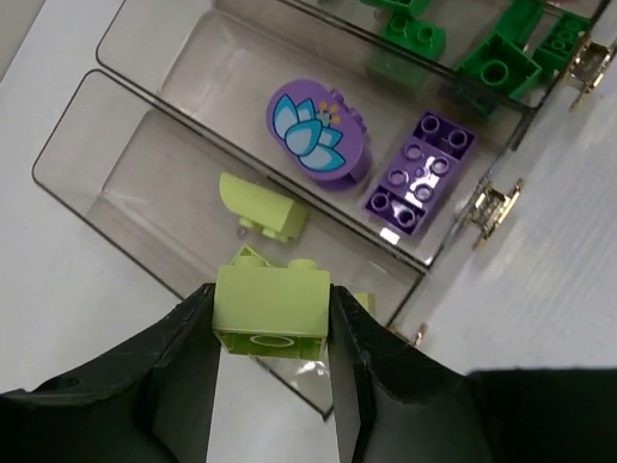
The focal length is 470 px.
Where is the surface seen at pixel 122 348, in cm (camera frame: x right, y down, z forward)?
(-3.8, 2.4, 9.2)

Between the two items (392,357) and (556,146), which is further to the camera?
(556,146)

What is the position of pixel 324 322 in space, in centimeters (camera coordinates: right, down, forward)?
(0.4, 2.4, 12.6)

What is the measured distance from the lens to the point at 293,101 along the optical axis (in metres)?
0.260

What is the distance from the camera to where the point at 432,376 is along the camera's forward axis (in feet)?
0.250

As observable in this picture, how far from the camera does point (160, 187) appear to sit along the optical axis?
31.7 centimetres

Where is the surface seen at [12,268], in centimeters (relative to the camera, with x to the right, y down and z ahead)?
(-22.6, 2.8, 34.5)

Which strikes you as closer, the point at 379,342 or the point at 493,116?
the point at 379,342

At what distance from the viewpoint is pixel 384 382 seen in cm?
7.2

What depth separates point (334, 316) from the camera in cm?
11.8

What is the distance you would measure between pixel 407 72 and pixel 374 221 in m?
0.084

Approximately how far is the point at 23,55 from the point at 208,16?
167mm

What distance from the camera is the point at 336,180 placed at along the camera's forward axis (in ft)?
0.832

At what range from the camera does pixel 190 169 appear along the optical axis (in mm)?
312

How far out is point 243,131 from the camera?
30.4cm

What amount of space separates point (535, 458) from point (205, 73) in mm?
324

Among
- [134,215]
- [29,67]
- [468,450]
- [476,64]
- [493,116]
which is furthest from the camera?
[29,67]

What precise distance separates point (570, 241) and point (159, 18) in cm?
27.6

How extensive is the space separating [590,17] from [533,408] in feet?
0.949

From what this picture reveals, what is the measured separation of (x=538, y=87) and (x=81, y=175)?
0.288m

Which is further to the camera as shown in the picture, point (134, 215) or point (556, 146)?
point (134, 215)

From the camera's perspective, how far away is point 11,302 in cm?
34.1

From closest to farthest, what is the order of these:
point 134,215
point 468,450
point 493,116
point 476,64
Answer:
point 468,450
point 493,116
point 476,64
point 134,215
